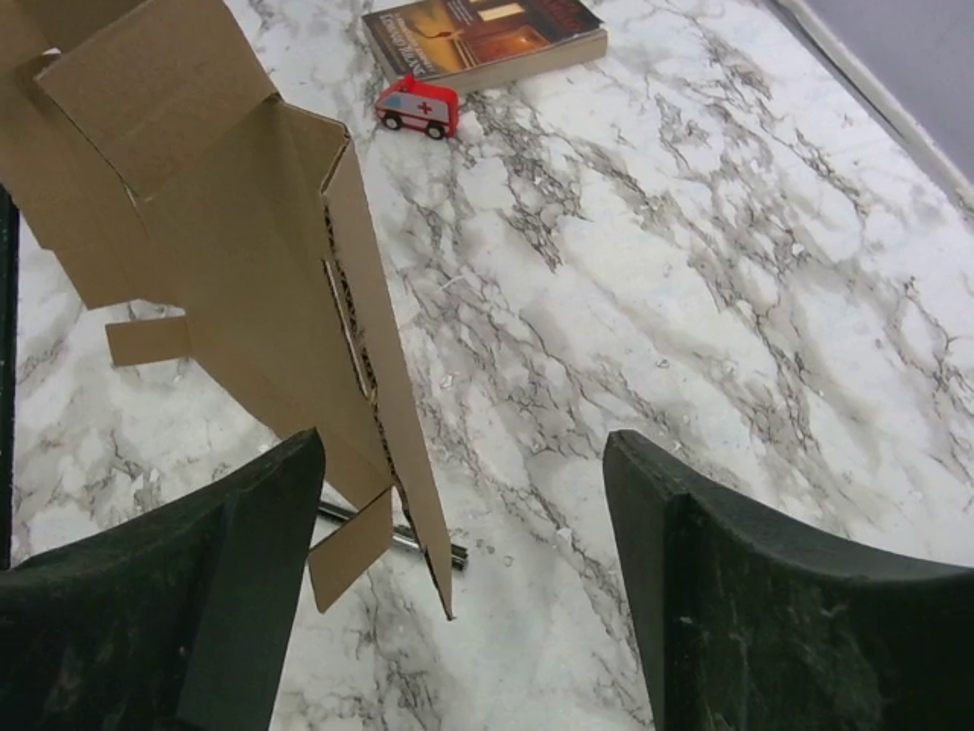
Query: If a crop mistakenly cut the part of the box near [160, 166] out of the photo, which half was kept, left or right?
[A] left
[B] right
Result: B
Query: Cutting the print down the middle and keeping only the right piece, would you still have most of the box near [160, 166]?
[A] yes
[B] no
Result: B
